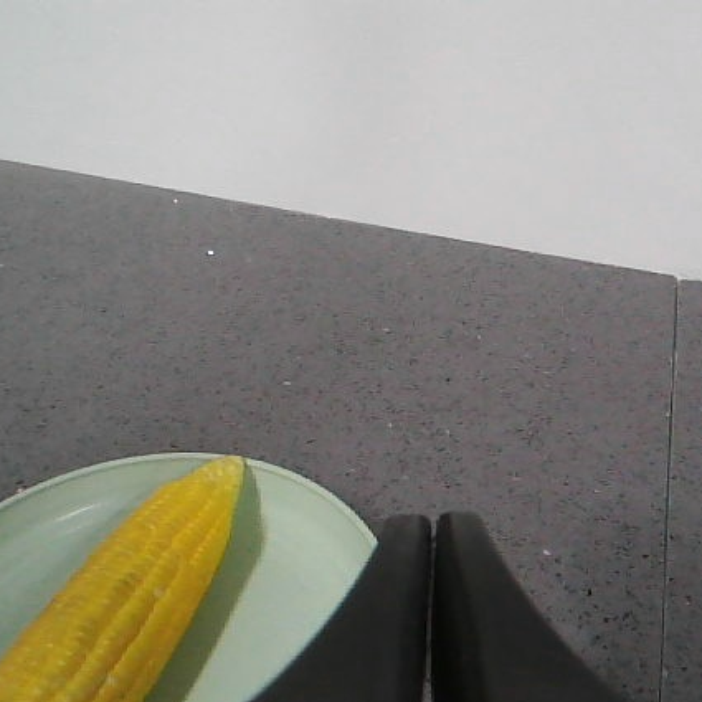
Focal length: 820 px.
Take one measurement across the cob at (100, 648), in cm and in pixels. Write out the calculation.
Real size ≈ 4.6 cm
Edge pixels: (48, 603), (149, 689)
Size in the image = √((149 − 48)² + (689 − 603)²) = 133 px
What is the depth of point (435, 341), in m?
0.526
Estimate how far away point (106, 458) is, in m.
0.423
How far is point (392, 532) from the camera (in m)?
0.108
